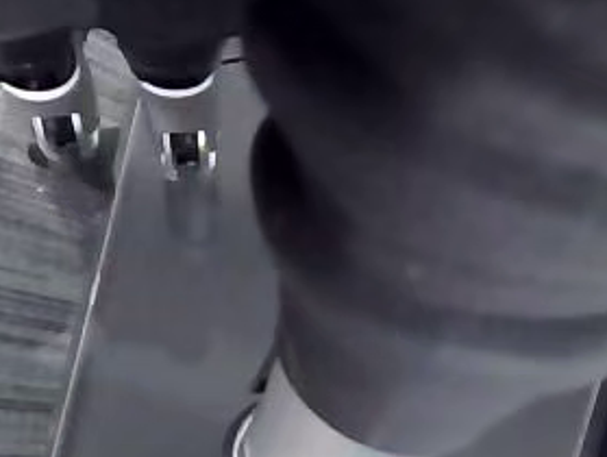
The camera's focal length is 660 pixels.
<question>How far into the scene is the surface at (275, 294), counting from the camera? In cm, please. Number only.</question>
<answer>30.6</answer>
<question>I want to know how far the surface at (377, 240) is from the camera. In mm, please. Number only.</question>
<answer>69</answer>
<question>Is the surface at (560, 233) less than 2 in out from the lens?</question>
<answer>no</answer>
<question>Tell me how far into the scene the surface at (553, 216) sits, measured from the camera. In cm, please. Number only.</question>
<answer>6.2</answer>
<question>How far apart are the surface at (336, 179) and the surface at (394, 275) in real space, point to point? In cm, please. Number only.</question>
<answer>1.2</answer>
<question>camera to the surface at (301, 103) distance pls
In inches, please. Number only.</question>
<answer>2.7</answer>
